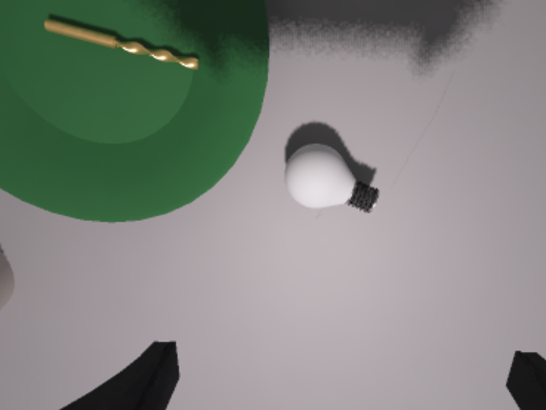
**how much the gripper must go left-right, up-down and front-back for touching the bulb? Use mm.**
left by 2 millimetres; up by 16 millimetres; forward by 112 millimetres

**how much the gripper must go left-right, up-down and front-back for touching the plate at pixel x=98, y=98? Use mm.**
left by 112 millimetres; up by 50 millimetres; forward by 138 millimetres

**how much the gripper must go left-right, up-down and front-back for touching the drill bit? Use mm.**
left by 96 millimetres; up by 74 millimetres; forward by 131 millimetres

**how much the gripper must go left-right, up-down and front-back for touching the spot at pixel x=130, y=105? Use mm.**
left by 97 millimetres; up by 47 millimetres; forward by 138 millimetres

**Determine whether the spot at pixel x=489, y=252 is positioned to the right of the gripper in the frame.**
yep

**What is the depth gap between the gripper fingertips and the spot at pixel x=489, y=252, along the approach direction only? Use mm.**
approx. 145 millimetres

